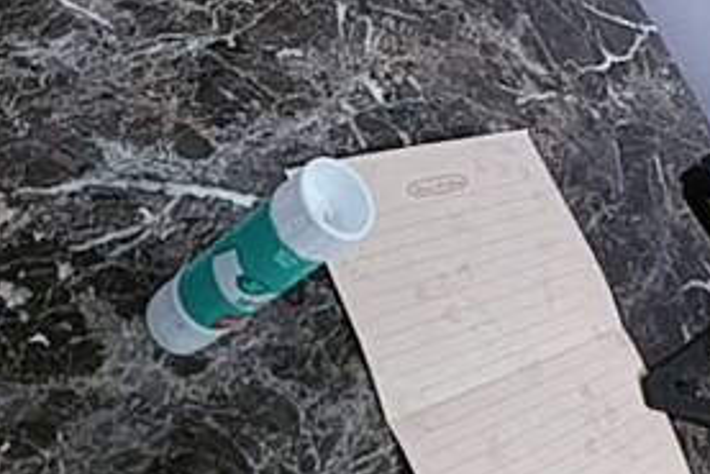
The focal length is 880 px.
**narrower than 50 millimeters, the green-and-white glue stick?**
yes

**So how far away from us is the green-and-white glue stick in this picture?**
about 214 millimeters

